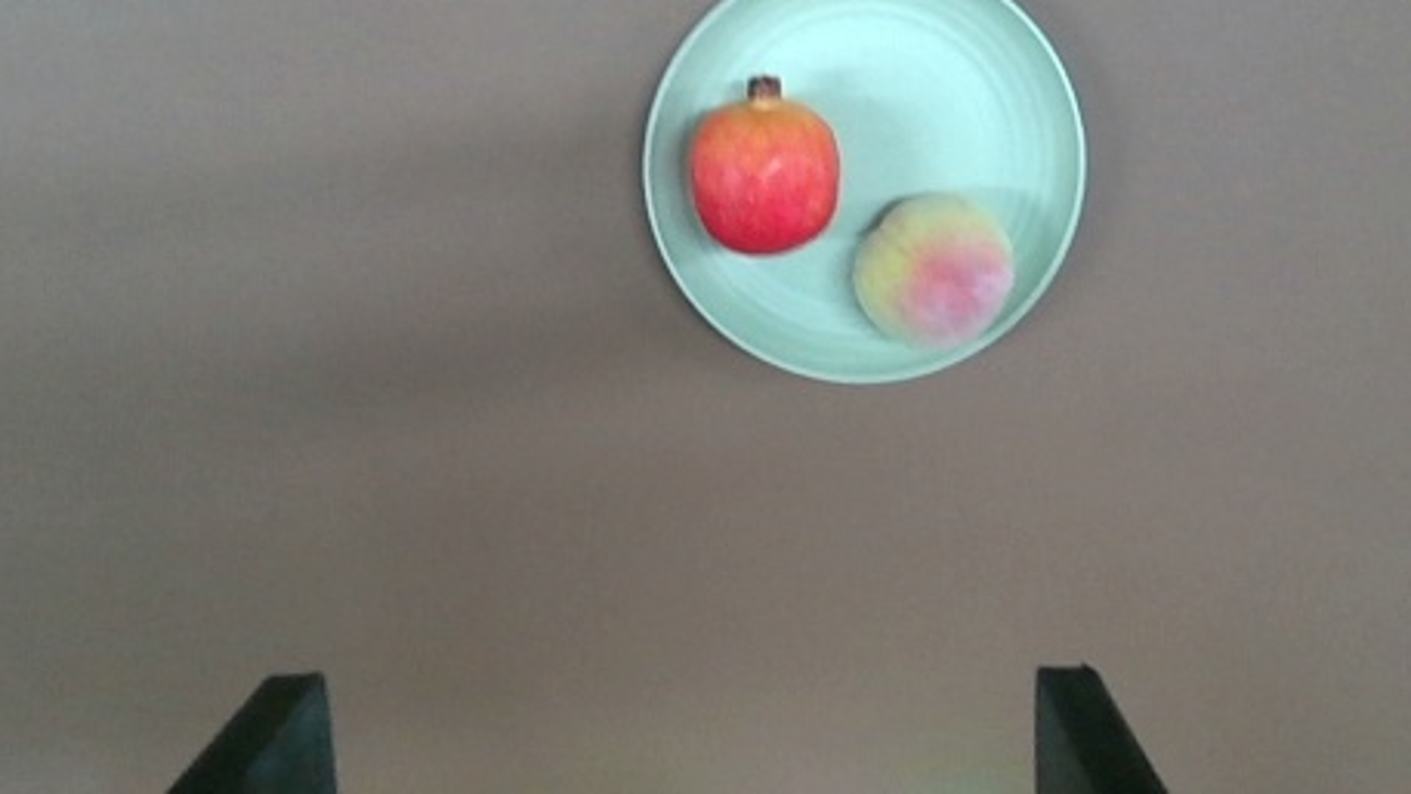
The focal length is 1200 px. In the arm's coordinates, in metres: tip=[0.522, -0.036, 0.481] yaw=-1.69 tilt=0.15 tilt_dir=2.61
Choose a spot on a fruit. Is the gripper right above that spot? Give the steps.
Fruit: pixel (767, 149)
Spot straight below the gripper: (783, 165)
Offset right in the picture ≈ -0.008 m
Offset up in the picture ≈ 0.008 m
Picture right, in the arm's axes = (cos(yaw), sin(yaw)) = (cos(-1.69), sin(-1.69)) = (-0.119, -0.993)
Picture up, in the arm's axes = (-sin(yaw), cos(yaw)) = (0.993, -0.119)
Move = offset right * picture right + offset up * picture up = -0.008 * (-0.119, -0.993) + 0.008 * (0.993, -0.119) = (0.009, 0.007) m
Goal = tip + move = (0.522, -0.036) + (0.009, 0.007) = (0.531, -0.029) m
Distance to move = sqrt(0.009^2 + 0.007^2) = 0.011 m
Lined up (within 0.02 m)? 0.011 < 0.02, so yes
